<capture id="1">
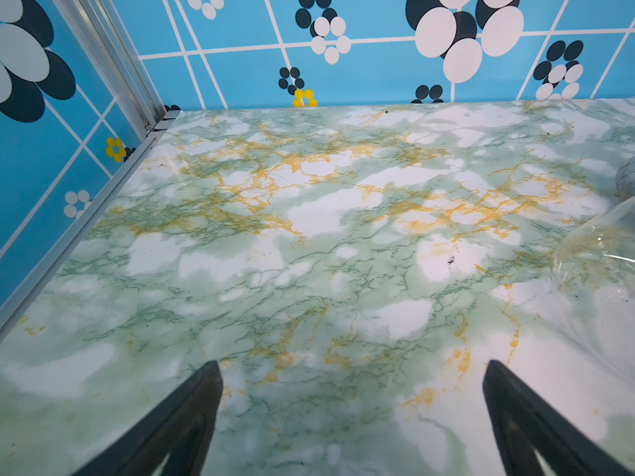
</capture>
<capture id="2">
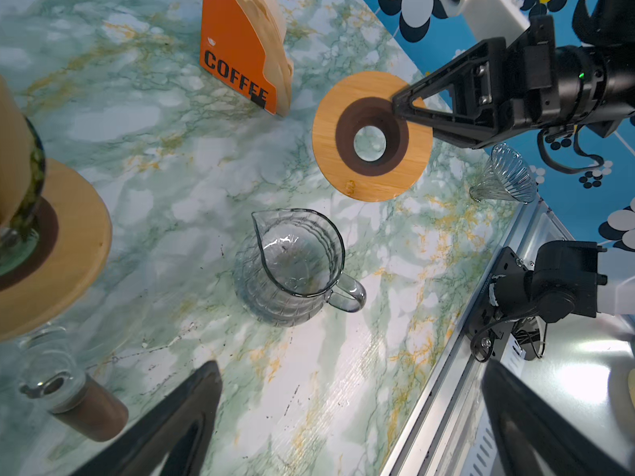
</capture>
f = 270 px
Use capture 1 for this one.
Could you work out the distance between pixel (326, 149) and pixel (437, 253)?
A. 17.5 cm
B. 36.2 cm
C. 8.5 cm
A
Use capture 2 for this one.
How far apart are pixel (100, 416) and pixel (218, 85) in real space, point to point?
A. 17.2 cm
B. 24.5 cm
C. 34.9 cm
C
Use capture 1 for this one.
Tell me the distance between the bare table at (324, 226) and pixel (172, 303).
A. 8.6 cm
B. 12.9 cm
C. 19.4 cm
B
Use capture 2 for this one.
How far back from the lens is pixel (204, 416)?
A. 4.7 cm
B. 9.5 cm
B
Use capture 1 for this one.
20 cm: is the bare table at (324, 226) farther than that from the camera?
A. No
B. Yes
B
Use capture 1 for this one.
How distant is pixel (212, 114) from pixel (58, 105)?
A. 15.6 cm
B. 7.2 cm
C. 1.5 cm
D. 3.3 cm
A
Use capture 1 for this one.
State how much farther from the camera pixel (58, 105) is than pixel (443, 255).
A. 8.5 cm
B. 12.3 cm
B
